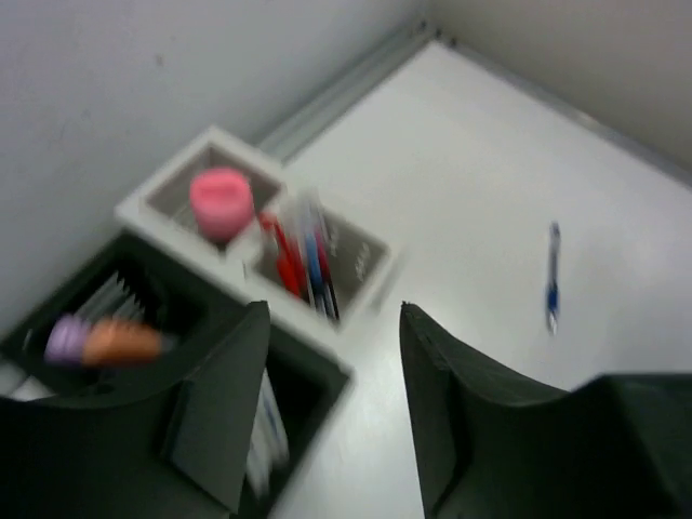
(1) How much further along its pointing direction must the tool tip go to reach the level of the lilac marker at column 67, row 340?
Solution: Around 45mm to go.
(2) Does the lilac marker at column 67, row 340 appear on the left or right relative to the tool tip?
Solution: For the lilac marker at column 67, row 340, it's left.
